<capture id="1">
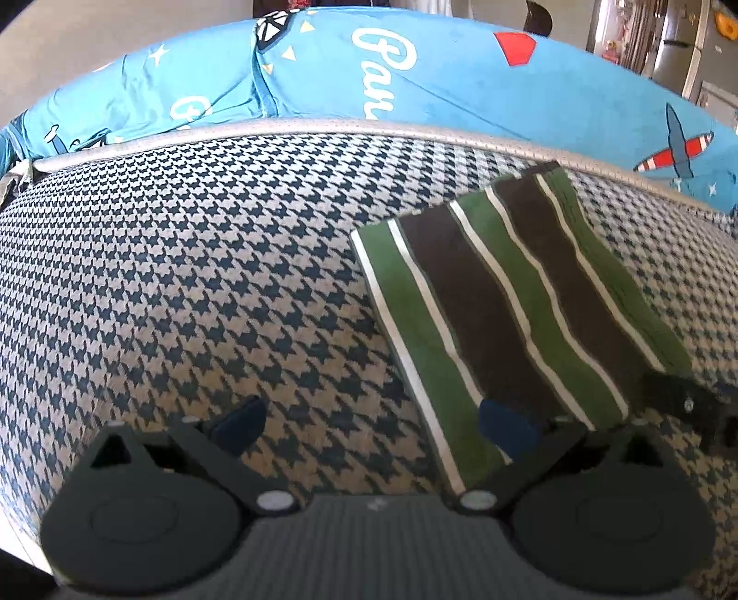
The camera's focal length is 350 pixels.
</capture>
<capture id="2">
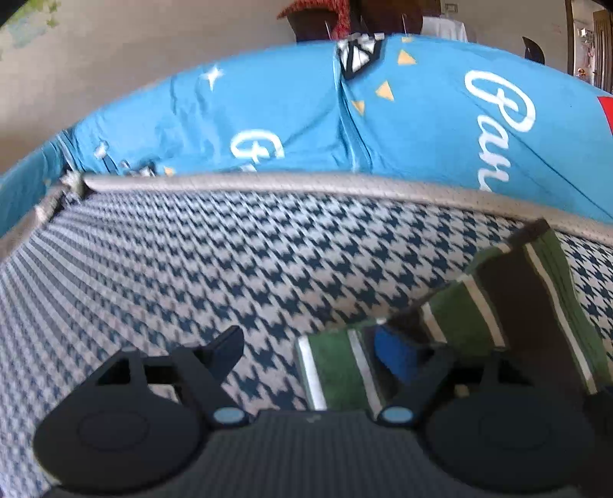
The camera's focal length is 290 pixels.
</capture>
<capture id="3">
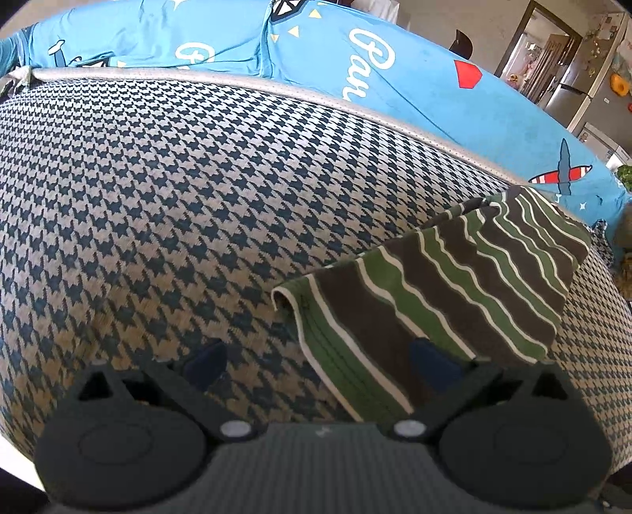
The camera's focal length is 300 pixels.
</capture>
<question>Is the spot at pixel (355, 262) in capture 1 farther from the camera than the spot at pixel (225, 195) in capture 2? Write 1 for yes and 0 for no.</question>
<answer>0</answer>
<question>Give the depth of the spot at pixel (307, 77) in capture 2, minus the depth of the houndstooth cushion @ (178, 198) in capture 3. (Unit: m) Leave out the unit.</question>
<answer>0.050</answer>
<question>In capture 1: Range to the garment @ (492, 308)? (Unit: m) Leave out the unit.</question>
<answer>0.216</answer>
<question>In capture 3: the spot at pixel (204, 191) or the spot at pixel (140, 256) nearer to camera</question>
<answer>spot at pixel (140, 256)</answer>
